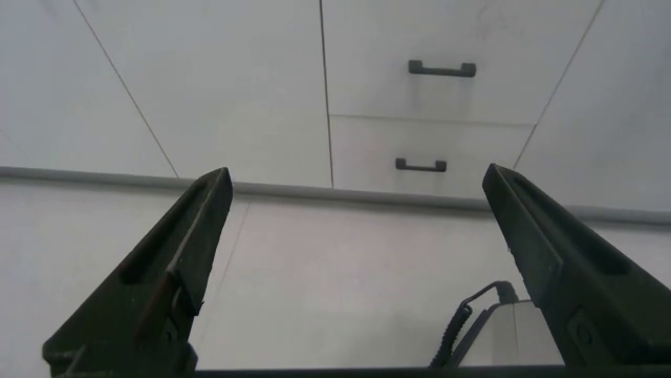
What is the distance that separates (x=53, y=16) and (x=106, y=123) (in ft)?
0.738

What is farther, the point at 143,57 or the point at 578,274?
the point at 143,57

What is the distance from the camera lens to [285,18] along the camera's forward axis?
1.700ft

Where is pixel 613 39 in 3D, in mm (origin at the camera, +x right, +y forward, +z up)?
(406, 487, 221)

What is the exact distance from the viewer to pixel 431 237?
0.840m

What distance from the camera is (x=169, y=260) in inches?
3.23

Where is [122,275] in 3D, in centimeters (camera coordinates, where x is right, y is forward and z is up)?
(-4.8, 7.7, -1.9)

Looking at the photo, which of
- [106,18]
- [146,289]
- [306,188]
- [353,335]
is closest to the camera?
[146,289]

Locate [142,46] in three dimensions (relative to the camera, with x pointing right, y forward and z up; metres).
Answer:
(-0.324, 0.580, 0.249)

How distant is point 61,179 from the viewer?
0.976 m

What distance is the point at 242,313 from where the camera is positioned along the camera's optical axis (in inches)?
28.98

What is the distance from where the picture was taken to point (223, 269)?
2.623 feet

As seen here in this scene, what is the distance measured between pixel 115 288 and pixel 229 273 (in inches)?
30.02

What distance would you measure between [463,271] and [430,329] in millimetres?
162

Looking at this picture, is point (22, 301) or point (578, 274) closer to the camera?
point (578, 274)

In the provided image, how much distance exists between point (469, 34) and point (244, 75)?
0.371 meters

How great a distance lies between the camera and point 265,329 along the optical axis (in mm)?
715

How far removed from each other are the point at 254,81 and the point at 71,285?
642mm

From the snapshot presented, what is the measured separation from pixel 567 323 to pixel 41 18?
0.788m

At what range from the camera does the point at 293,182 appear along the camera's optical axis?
80.2 centimetres

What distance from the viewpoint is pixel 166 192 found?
3.109 feet

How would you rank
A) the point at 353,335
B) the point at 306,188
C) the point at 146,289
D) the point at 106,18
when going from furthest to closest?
the point at 306,188 → the point at 353,335 → the point at 106,18 → the point at 146,289

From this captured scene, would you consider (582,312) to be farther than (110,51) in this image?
No
